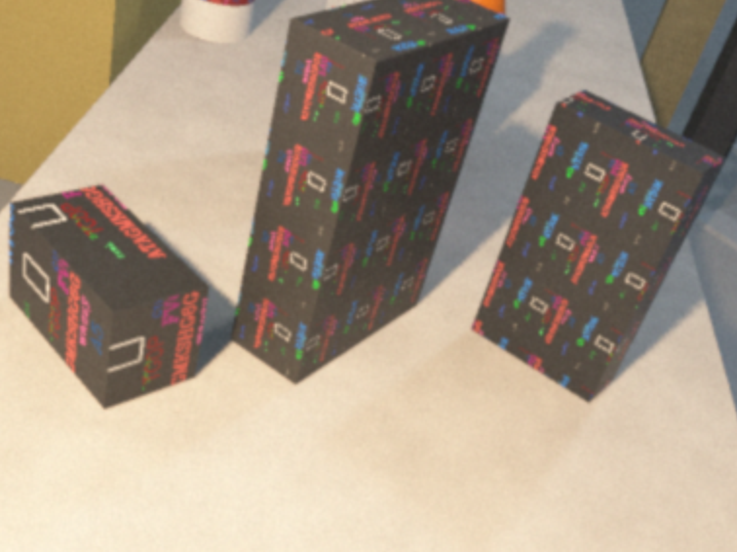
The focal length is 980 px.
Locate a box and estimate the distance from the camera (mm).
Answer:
(591, 240), 649 mm

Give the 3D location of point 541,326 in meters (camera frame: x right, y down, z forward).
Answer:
(0.121, 0.036, 0.694)

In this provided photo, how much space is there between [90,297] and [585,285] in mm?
322

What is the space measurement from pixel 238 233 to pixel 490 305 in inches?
8.05

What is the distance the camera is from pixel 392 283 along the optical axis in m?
0.681

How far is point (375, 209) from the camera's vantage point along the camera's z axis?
60.0 cm

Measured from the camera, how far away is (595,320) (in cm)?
66.7

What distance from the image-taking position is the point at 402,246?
662 millimetres

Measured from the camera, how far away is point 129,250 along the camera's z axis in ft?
1.927

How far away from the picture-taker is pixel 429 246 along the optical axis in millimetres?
703

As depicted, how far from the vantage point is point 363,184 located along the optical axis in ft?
1.871

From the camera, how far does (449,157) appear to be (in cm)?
65.1

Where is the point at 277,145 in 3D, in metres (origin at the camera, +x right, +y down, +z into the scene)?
(-0.052, -0.075, 0.572)
